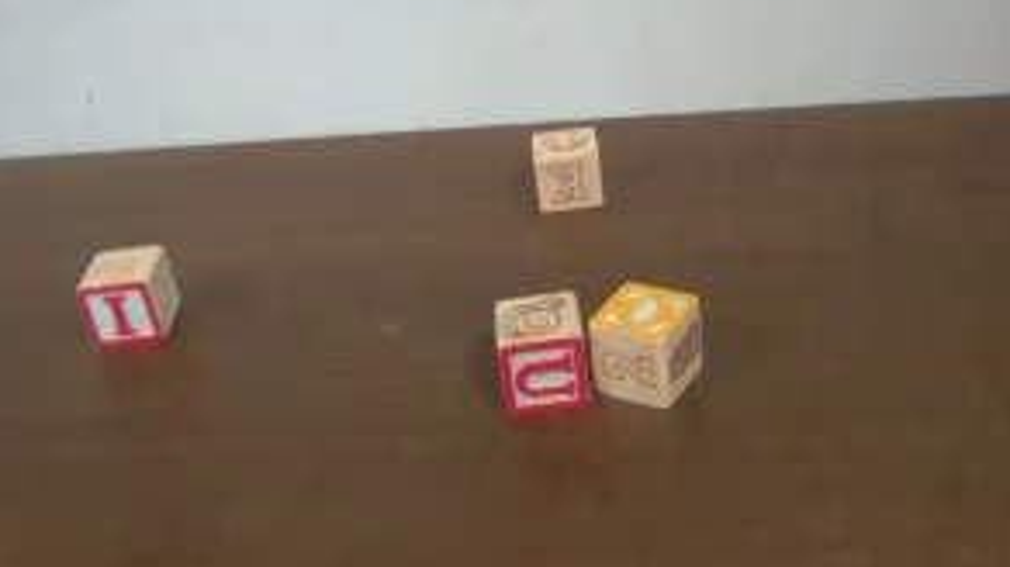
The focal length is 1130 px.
> Does the wooden block at column 648, row 326 measure wider than 3.7 inches across?
No.
> how far away is the wooden block at column 648, row 326 from the camera in this shot
15.4 inches.
